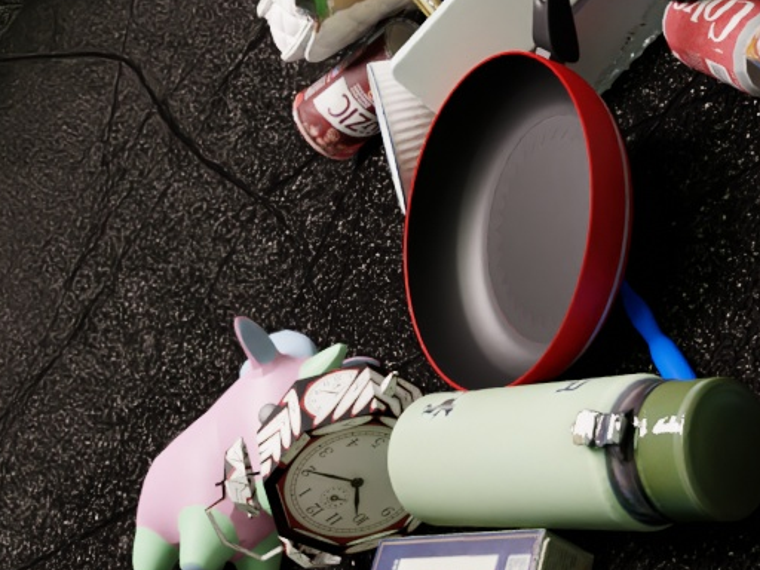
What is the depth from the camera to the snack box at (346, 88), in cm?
115.7
